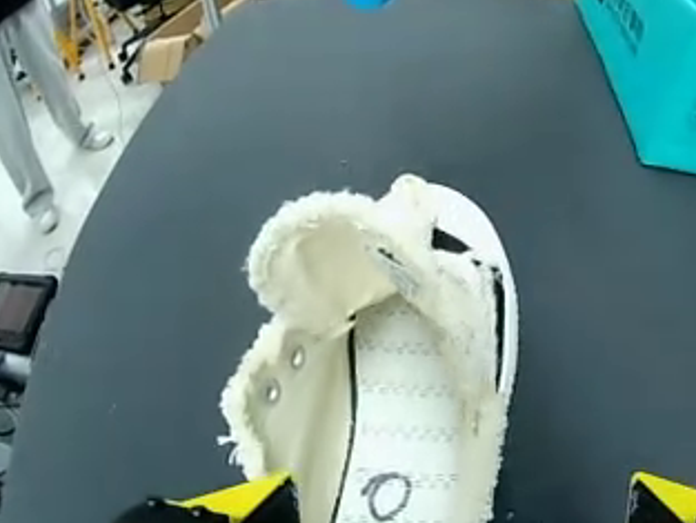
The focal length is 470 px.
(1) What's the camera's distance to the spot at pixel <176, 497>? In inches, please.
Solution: 9.0
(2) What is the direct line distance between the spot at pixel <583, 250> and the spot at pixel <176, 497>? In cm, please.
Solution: 29.8
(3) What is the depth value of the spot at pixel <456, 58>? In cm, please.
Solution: 43.8
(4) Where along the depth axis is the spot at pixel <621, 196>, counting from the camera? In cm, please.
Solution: 30.6
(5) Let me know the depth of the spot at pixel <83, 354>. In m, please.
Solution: 0.296
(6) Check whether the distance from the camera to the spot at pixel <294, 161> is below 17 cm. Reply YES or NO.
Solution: NO
